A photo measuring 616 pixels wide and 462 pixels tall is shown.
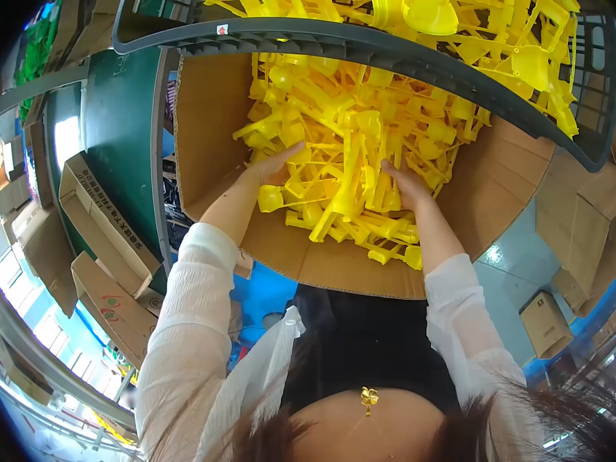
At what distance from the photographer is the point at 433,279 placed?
1.044ft

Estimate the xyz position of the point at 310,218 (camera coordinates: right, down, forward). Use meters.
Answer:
(0.005, -0.026, 0.502)

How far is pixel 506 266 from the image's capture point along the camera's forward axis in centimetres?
106.6

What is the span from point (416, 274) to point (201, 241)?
1.320 feet

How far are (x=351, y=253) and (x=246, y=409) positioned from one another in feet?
1.257

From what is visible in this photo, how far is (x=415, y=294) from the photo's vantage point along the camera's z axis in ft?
1.318

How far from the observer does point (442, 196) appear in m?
0.529

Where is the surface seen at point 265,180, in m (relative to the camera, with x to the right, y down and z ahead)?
(-0.081, -0.096, 0.441)

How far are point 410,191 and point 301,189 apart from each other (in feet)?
0.665

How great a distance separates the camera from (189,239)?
0.955ft

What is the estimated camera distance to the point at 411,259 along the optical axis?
470 mm

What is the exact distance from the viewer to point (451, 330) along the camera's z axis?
0.218 m

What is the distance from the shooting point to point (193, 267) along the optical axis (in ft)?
0.862

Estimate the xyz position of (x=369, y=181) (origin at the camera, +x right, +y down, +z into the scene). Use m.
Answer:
(0.097, -0.079, 0.362)

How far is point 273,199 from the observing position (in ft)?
1.467

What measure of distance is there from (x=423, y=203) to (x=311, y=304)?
0.295m
